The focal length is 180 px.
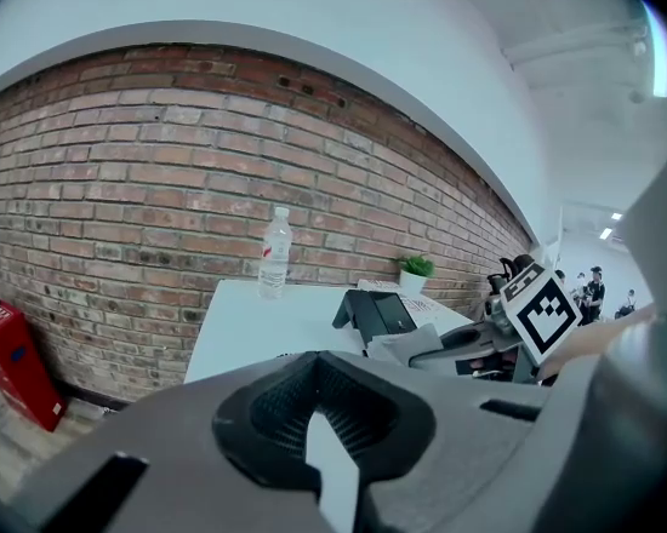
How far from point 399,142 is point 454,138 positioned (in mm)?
248

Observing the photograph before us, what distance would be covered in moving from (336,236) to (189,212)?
0.453m

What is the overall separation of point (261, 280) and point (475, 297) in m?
1.536

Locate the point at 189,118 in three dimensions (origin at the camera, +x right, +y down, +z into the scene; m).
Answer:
(-0.382, -0.411, 0.324)

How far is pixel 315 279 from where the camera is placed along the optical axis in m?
0.619

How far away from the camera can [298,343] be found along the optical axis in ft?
1.009

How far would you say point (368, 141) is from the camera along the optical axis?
0.563 m

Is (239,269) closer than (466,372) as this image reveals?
No

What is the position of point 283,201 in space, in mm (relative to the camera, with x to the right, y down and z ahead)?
(-145, -191, 504)

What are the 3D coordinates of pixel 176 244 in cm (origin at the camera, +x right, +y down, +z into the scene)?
(-43.7, -6.2, 40.4)

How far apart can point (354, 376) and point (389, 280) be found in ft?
2.384

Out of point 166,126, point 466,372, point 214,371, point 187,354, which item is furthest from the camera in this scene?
point 187,354

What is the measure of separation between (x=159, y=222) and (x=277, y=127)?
1.416 feet

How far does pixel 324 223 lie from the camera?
578 mm

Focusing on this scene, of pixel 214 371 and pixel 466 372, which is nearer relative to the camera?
pixel 466 372

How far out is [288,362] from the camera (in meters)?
0.092

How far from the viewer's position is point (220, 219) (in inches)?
17.41

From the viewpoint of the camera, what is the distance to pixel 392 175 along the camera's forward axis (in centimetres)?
63.8

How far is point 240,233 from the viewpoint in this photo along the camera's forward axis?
47.7 cm

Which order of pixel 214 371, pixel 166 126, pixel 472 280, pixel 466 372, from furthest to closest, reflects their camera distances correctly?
pixel 472 280 → pixel 166 126 → pixel 214 371 → pixel 466 372

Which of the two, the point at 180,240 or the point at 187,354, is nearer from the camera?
the point at 180,240

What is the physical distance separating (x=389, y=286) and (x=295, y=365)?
2.096 feet

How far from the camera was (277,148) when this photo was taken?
45.4cm
